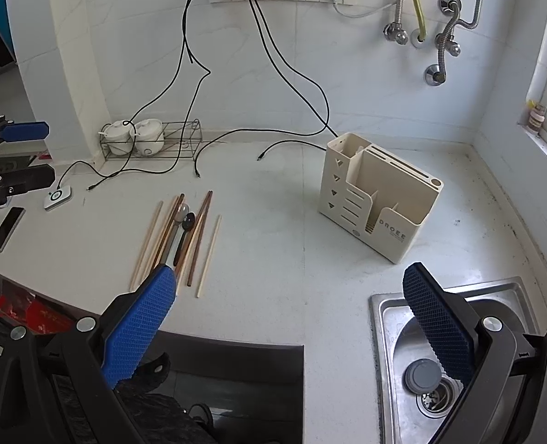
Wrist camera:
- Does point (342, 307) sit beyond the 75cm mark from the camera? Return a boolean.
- false
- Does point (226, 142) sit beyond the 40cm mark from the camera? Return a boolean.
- true
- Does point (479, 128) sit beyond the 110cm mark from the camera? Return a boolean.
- false
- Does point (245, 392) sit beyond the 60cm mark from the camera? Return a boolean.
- true
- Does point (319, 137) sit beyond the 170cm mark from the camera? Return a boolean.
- false
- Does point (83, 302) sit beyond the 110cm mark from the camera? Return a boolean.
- false
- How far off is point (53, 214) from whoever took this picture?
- 60.1cm
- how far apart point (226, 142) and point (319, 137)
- 27.2cm
